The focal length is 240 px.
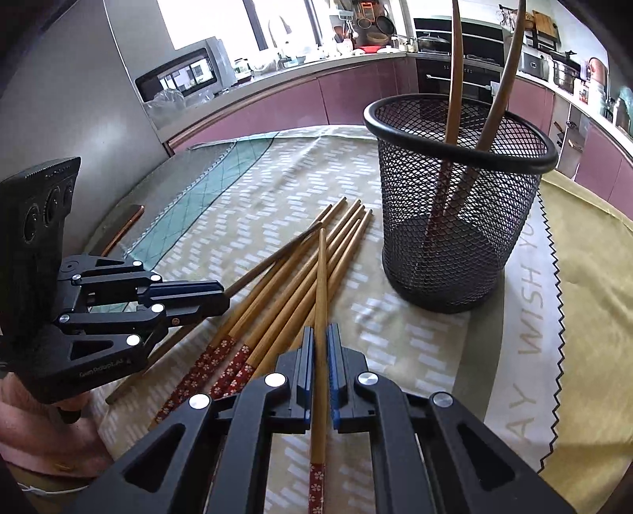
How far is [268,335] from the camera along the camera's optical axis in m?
0.14

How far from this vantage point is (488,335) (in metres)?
0.11

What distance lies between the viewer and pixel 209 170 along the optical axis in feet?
1.07

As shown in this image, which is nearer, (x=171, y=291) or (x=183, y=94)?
(x=171, y=291)

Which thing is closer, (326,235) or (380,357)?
(380,357)

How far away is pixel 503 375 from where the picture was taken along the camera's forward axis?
0.299ft

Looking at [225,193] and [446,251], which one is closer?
[446,251]

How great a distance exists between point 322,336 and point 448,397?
7.4 centimetres

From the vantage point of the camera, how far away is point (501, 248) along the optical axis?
0.09m

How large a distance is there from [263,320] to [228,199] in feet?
0.56

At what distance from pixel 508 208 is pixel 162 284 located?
18.8 cm

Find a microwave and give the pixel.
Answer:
(186, 74)

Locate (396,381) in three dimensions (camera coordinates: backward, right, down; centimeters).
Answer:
(-10.9, 3.9, 5.4)

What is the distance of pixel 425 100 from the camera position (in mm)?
100

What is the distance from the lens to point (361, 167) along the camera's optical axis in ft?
0.76

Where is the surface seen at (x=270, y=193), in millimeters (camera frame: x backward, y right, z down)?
(-236, -49, -82)

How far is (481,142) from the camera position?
0.09 m

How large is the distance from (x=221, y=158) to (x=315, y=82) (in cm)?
81.2

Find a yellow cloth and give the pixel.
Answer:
(593, 276)
